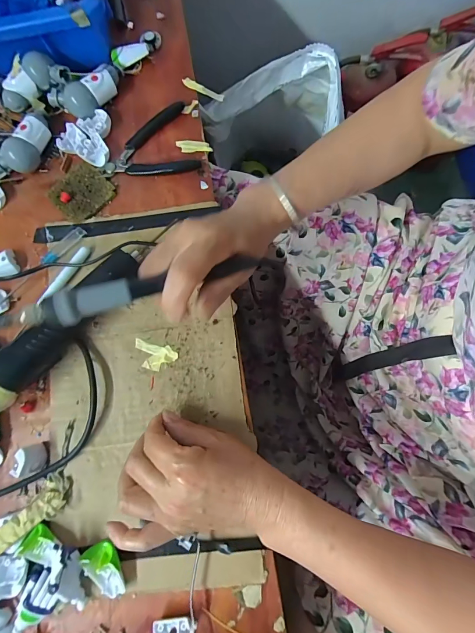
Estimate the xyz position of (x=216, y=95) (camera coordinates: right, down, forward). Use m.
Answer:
(-0.027, -0.276, 0.409)

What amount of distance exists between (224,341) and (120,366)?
0.109 meters

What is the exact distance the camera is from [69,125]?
379 mm

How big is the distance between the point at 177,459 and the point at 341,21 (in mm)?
996

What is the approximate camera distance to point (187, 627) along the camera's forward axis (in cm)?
27.3

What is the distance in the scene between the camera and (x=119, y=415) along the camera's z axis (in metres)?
0.322

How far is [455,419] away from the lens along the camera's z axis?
12.85 inches

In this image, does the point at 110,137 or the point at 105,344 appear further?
the point at 110,137

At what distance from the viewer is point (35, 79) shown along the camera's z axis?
0.363 meters

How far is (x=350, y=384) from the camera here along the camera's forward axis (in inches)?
18.80

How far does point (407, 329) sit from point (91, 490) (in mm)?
383

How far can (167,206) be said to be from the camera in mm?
365

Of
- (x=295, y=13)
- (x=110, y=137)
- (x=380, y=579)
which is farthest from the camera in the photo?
(x=295, y=13)

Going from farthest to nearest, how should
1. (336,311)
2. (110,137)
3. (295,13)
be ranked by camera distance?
(295,13), (336,311), (110,137)

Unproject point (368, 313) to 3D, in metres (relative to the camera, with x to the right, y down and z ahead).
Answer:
(0.171, -0.004, 0.425)

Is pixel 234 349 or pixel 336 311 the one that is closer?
pixel 234 349

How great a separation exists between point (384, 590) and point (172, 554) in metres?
0.174

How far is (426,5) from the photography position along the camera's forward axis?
2.554ft

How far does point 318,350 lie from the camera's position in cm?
56.0

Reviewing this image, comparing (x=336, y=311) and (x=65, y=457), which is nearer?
(x=65, y=457)

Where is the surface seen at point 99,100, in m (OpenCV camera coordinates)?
(-0.160, -0.249, 0.377)

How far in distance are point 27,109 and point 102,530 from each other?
0.464 m

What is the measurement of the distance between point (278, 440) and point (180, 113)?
517 mm
